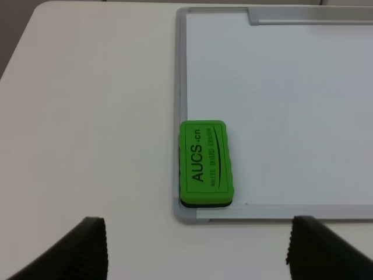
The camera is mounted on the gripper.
fingertips to the eraser at (x=205, y=163) under 60 centimetres?
yes
